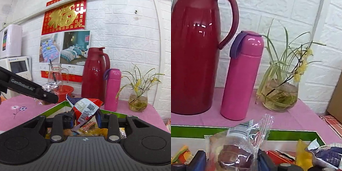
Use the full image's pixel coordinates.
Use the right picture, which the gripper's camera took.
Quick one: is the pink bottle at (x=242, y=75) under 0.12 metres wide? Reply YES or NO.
YES.
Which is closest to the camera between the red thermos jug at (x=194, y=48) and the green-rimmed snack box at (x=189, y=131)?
The green-rimmed snack box.
